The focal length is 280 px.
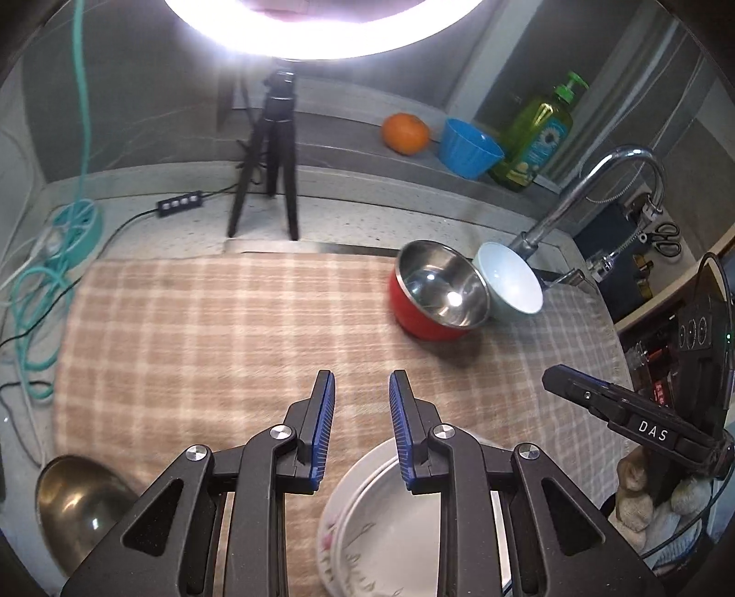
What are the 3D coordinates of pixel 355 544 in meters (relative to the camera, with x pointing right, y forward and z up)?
(-0.005, 0.152, -0.175)

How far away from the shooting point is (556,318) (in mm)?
403

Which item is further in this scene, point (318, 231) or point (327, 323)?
point (318, 231)

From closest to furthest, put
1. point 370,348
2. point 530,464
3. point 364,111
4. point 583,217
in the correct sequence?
point 530,464
point 370,348
point 364,111
point 583,217

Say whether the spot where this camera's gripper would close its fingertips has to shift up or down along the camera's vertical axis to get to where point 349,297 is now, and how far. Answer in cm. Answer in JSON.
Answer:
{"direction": "up", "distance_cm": 4.3}

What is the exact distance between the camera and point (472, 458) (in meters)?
0.065

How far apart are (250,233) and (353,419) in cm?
25.8

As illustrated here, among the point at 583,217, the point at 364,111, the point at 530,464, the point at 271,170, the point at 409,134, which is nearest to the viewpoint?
the point at 530,464

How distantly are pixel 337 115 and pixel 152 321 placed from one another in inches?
16.12

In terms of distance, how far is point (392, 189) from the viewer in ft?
1.354

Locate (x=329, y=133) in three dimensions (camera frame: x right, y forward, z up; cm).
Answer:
(-5.0, 36.5, 25.7)

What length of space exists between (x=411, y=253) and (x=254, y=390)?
20.2 cm

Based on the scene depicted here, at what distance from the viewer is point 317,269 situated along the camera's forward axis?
302 millimetres

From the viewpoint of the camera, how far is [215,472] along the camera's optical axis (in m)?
0.062

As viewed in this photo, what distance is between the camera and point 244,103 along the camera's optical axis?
338mm

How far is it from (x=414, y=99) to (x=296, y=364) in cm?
47.4

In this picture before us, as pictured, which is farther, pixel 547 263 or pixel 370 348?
pixel 547 263

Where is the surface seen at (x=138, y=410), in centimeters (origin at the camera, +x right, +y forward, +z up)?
(-19.2, 17.2, -9.0)

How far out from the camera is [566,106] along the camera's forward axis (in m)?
0.300

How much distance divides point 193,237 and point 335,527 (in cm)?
34.8

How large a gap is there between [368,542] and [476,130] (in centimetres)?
58.8

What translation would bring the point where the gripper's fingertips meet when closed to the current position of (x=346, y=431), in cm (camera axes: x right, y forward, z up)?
(-1.4, 9.5, -7.4)

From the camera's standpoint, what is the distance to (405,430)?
0.264 feet

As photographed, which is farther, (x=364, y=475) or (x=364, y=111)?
(x=364, y=111)

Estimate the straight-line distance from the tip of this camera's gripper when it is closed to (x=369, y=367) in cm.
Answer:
13.4

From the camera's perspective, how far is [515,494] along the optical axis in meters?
0.054

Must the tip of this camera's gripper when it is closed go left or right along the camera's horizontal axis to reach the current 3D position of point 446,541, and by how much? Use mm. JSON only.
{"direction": "right", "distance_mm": 18}
